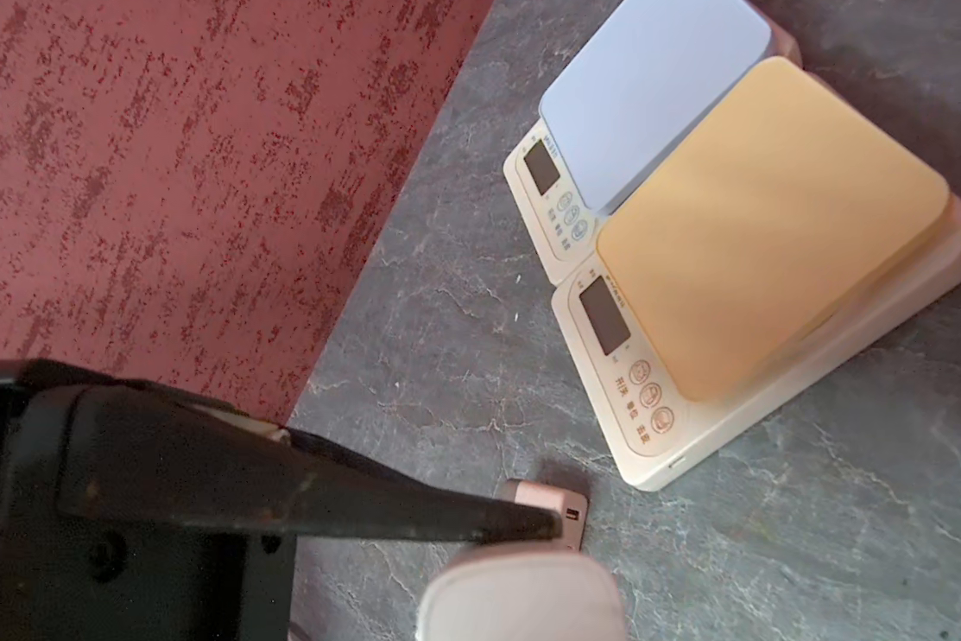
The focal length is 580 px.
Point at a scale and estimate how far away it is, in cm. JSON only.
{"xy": [790, 234], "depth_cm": 25.2}
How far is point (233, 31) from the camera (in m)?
0.50
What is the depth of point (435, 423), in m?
0.44
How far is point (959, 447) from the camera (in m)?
0.22
